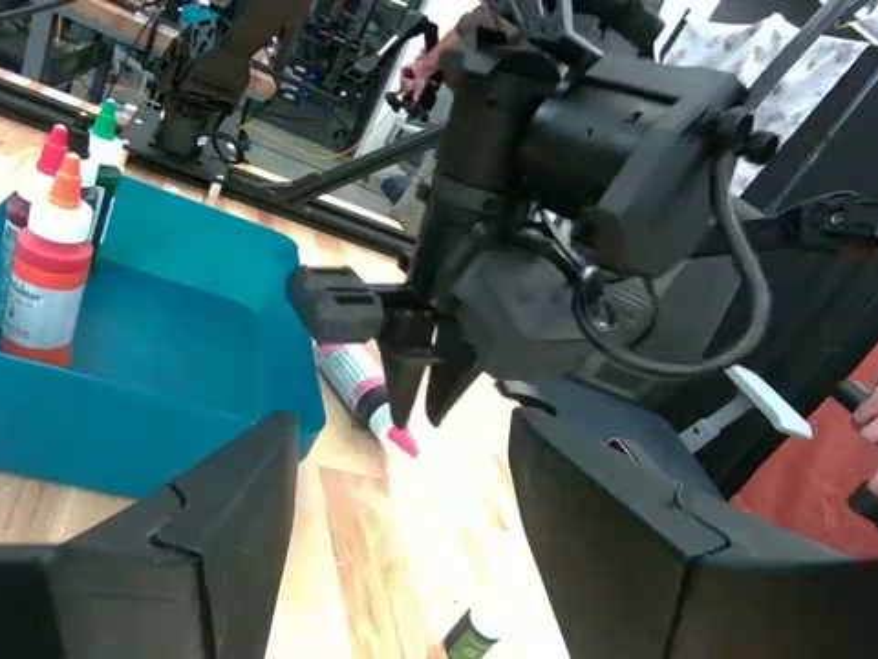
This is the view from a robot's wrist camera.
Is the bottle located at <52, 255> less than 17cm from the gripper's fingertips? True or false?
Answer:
False.
